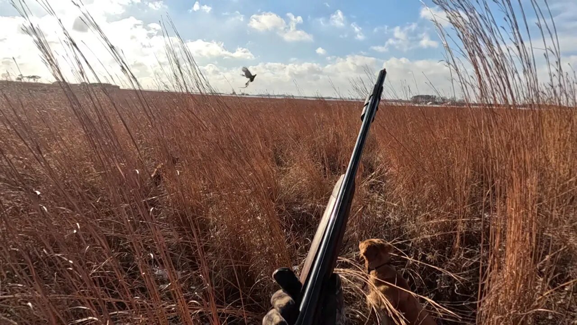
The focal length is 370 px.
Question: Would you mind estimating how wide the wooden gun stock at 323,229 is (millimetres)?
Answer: 46 millimetres.

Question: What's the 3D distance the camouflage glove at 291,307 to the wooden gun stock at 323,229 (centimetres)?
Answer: 17.9 centimetres.

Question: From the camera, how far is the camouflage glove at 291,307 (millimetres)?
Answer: 500 millimetres.

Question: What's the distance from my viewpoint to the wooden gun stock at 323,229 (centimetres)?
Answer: 65.2 centimetres.

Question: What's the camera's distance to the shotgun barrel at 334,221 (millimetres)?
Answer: 614 millimetres.

